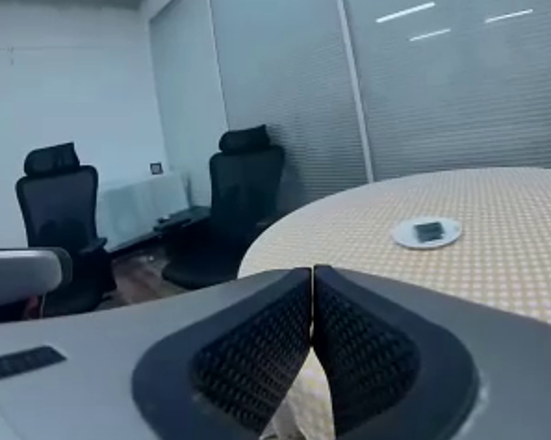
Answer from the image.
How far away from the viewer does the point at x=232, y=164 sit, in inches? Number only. 67.0
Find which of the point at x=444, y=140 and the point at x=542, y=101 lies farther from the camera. point at x=444, y=140
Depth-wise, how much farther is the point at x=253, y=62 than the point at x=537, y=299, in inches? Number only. 51.1
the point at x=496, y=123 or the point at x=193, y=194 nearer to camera point at x=496, y=123
